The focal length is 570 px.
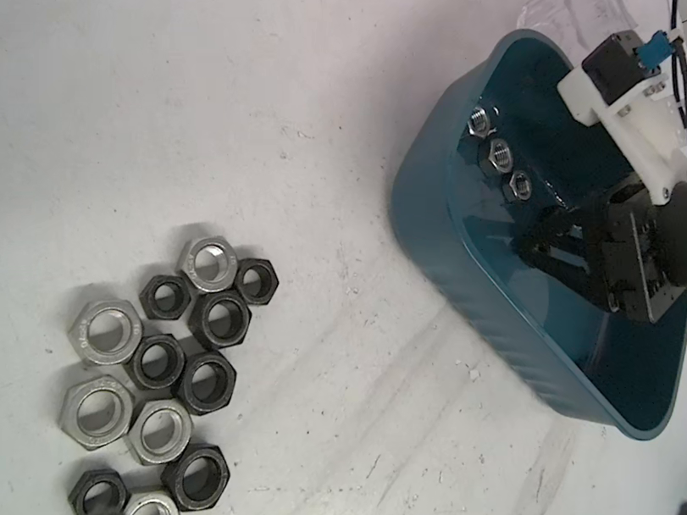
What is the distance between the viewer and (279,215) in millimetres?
298

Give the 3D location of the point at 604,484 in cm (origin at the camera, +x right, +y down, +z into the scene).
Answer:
(19.9, 15.9, 43.5)

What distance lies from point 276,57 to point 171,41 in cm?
5.7

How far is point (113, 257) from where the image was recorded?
25.2 cm

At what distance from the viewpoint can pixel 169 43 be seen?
0.899ft

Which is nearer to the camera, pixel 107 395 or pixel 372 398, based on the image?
pixel 107 395

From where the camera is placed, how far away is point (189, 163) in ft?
0.90

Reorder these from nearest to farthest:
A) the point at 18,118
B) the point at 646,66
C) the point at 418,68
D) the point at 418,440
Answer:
the point at 18,118, the point at 646,66, the point at 418,440, the point at 418,68

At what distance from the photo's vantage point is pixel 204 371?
0.27m

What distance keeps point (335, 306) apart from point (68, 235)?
0.437 ft

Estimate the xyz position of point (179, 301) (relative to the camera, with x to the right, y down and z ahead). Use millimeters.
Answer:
(-71, 17, 260)

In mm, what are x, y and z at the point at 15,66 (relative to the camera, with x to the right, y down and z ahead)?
(-132, -73, 236)

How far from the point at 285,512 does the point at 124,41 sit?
0.22 m

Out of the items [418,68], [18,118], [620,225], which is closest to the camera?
[18,118]

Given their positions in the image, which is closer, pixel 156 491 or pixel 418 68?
pixel 156 491

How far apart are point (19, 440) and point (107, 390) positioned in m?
0.03

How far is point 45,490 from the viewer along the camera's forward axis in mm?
231

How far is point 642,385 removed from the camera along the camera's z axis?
0.39 m

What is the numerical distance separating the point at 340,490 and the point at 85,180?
0.612ft

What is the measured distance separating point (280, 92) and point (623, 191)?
0.20 meters

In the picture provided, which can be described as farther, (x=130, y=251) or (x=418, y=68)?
(x=418, y=68)

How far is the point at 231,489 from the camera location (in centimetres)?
27.3

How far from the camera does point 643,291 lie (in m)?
0.30
